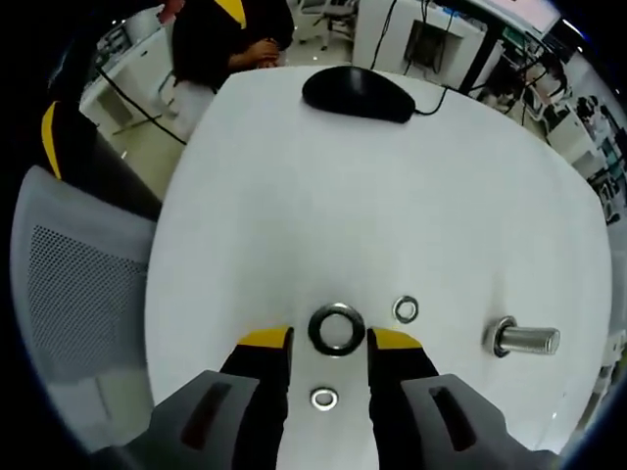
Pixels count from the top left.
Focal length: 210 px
**Question:** Which is further off, point (167, 264) or point (464, 358)? Reply in plain English.
**Answer:** The more distant is point (167, 264).

**Question:** Point to a small washer.
**Answer:** (407, 311)

**Question:** I need to know: is the large washer nearer the camera than point (483, 132) is? (yes/no)
**Answer:** Yes.

**Question:** is there a white table here
(yes/no)
**Answer:** Yes.

